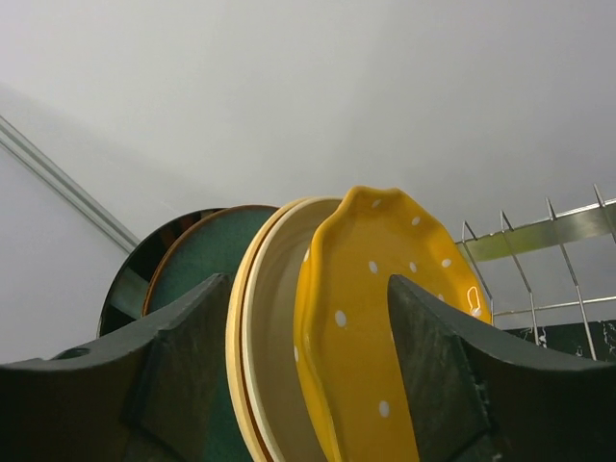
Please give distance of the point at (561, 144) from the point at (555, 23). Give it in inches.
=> Around 4.9 inches
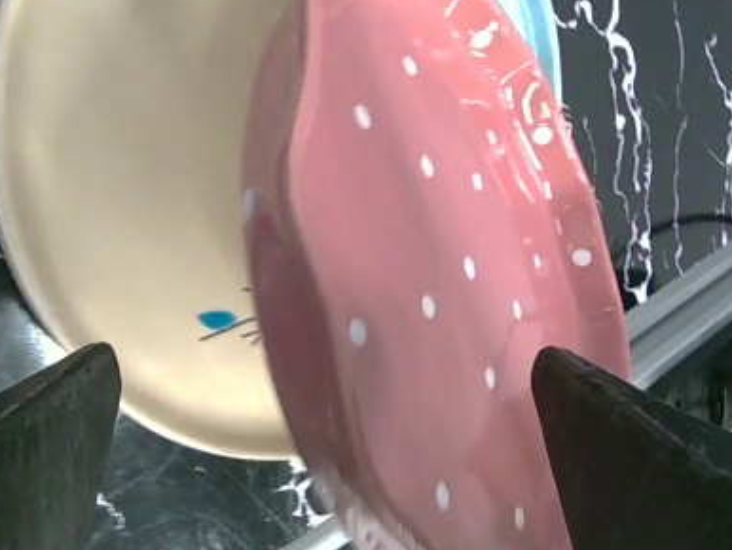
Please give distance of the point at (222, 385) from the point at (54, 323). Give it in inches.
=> Around 2.3 inches
